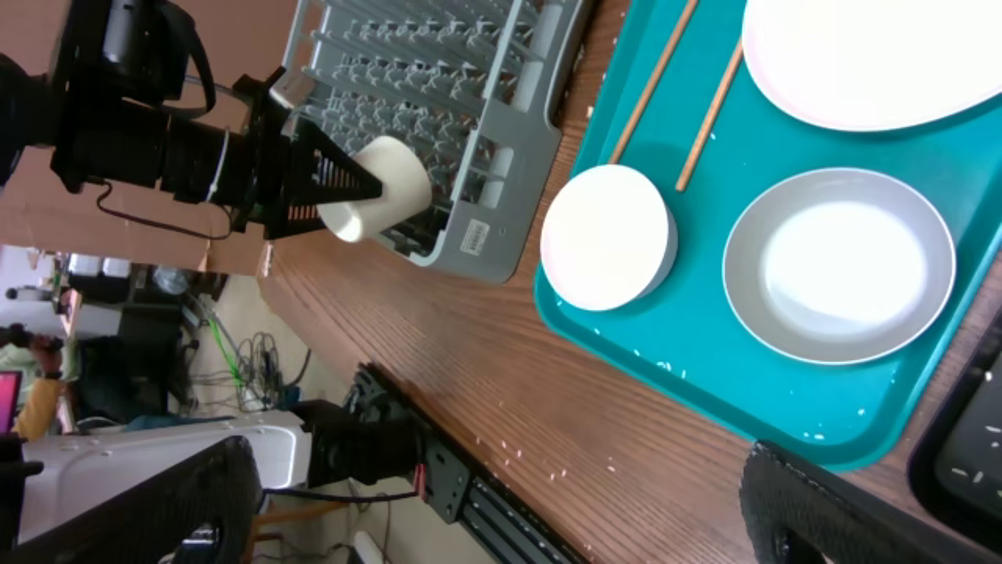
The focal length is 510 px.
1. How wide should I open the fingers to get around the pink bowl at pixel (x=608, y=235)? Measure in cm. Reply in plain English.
The real width of the pink bowl at pixel (x=608, y=235) is roughly 11.8 centimeters.
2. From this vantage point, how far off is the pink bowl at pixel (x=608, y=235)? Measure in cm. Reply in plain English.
From the lens, the pink bowl at pixel (x=608, y=235) is about 43.7 centimeters away.
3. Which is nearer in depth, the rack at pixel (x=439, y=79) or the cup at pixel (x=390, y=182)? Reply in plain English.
When the rack at pixel (x=439, y=79) and the cup at pixel (x=390, y=182) are compared by distance to the camera, the closer is the cup.
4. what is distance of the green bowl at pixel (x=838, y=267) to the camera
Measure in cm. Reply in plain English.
The green bowl at pixel (x=838, y=267) sits 33.7 centimeters from the camera.
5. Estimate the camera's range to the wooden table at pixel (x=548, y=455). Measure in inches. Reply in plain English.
Relative to the camera, the wooden table at pixel (x=548, y=455) sits at a depth of 19.2 inches.
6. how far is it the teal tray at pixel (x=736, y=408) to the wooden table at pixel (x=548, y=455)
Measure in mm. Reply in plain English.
The distance from the teal tray at pixel (x=736, y=408) to the wooden table at pixel (x=548, y=455) is 186 millimeters.
